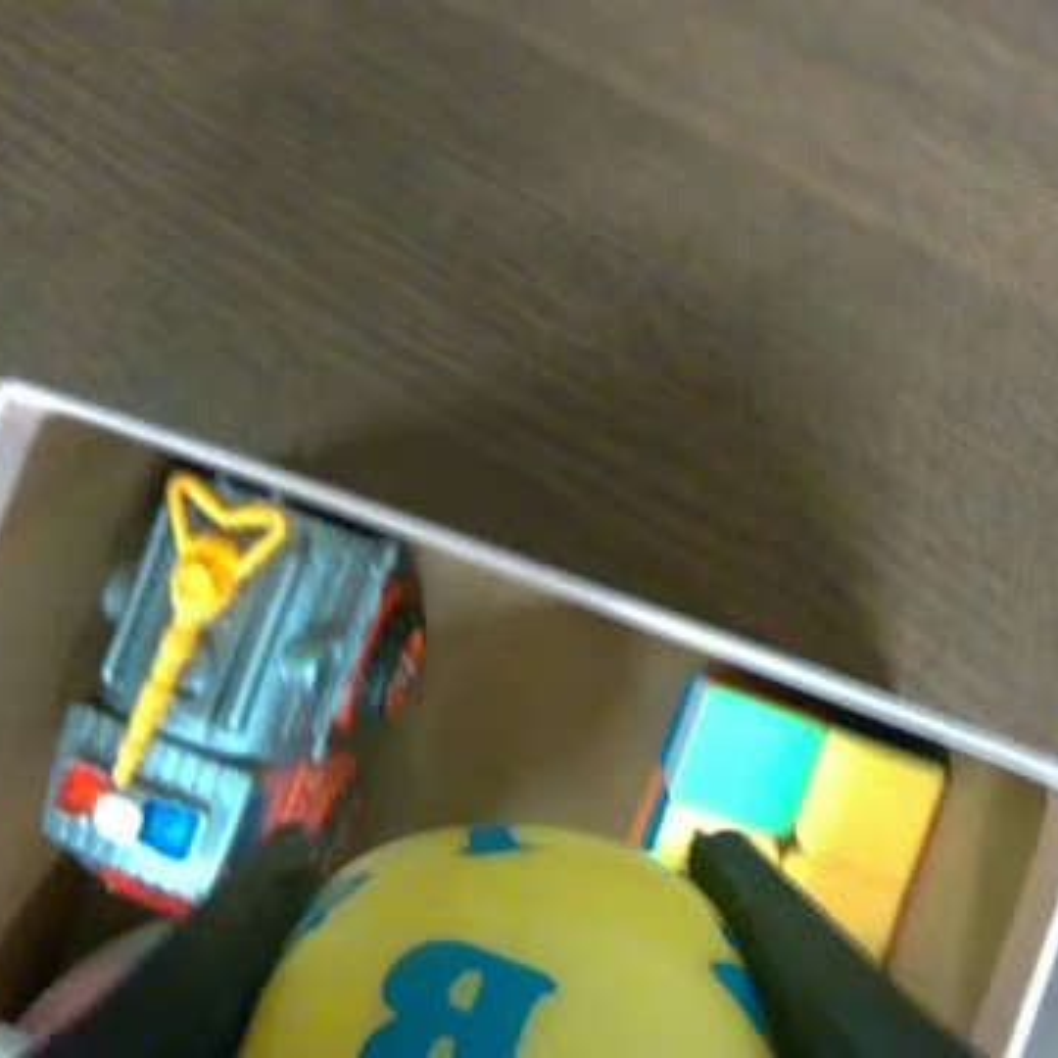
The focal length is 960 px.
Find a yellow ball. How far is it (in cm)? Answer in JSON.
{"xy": [498, 938], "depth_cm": 6.5}
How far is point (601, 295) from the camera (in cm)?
25.7
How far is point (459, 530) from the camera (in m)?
0.255
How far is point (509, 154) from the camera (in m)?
0.263
